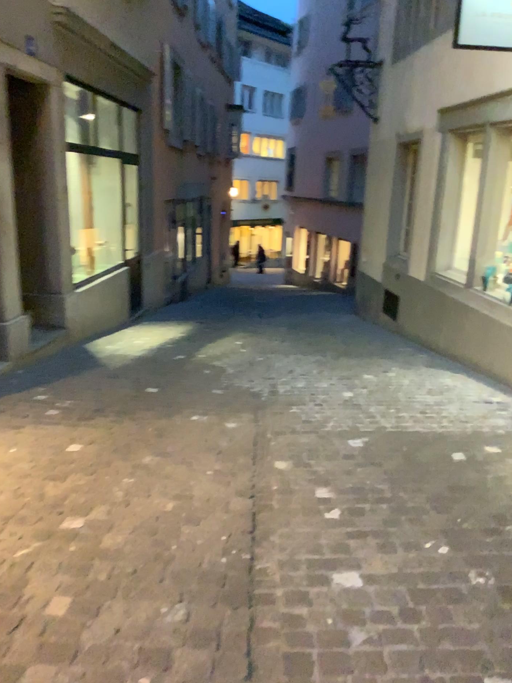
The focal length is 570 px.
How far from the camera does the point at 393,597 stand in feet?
6.85

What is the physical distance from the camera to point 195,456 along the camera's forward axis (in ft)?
10.9

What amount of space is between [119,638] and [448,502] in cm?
172

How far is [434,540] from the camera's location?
2.48 m

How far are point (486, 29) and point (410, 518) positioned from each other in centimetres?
364

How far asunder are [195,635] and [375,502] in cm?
126

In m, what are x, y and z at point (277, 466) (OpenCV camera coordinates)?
(0.12, 0.71, 3.25)

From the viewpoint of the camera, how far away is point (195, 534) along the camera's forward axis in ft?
8.04

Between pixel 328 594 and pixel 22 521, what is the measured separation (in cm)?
133

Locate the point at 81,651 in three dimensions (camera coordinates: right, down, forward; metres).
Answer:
(-0.53, 0.94, 1.74)

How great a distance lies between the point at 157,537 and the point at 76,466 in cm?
86

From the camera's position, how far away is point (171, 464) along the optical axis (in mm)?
3177

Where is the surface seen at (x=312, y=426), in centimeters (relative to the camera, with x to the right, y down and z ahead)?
(39, 58, 397)

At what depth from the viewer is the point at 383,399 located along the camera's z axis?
183 inches

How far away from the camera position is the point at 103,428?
3669 millimetres

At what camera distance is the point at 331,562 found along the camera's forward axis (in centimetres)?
232

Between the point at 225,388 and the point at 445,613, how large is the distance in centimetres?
309

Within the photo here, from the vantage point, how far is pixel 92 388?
4600mm
